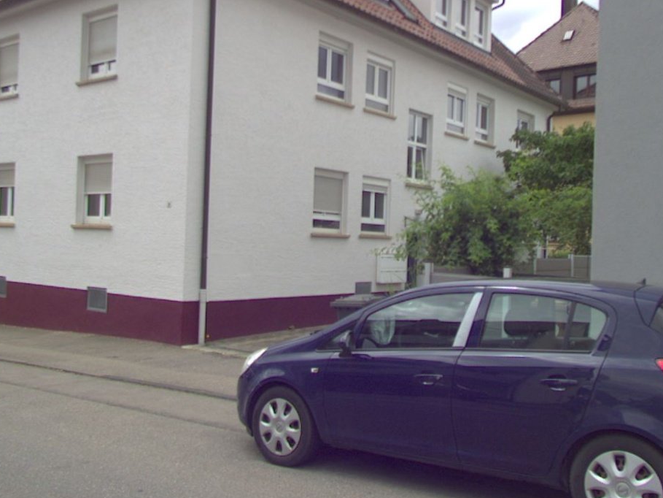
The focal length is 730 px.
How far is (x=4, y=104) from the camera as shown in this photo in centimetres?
1661

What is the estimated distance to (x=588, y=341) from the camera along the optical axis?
4207 mm

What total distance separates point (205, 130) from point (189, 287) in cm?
275

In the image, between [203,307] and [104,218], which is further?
[104,218]

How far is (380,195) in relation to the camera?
1811 cm

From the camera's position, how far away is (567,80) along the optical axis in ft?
103

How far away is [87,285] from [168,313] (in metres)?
2.55

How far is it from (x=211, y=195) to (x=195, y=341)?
2.59 meters

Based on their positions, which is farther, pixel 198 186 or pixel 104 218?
pixel 104 218

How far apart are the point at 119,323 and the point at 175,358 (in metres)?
2.59

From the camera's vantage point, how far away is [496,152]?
73.5 feet

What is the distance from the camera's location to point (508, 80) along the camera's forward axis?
21850 mm

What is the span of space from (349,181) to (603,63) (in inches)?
345

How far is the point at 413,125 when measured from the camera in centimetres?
1889

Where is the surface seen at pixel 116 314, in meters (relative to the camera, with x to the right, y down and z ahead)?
(-4.15, 1.22, 13.89)

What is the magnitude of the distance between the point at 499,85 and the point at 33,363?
16.2 m

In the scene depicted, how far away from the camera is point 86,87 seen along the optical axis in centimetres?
1463

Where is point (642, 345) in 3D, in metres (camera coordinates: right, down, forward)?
(1.75, 0.52, 4.17)

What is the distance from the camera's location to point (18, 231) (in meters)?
16.2

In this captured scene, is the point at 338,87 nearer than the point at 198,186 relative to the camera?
No

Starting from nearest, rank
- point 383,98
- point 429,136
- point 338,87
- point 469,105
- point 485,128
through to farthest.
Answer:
point 338,87 < point 383,98 < point 429,136 < point 469,105 < point 485,128

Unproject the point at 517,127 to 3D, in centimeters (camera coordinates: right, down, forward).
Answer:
(608, -388, 2404)

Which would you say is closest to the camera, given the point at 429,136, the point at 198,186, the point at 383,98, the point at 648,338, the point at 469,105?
the point at 648,338
